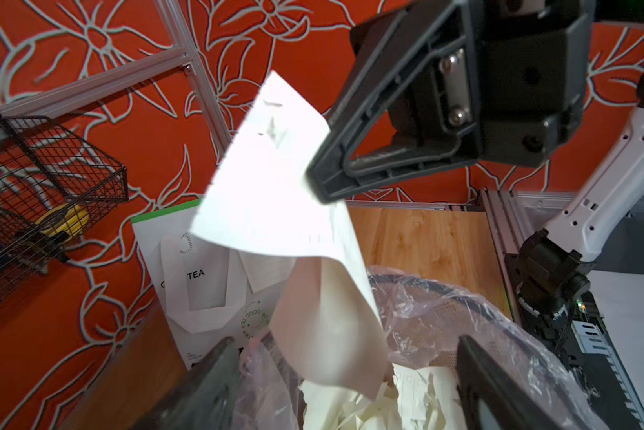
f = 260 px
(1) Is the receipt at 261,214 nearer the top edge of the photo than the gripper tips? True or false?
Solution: True
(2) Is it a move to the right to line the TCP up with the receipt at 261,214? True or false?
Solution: False
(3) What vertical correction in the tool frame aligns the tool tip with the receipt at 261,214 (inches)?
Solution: 2.0 up
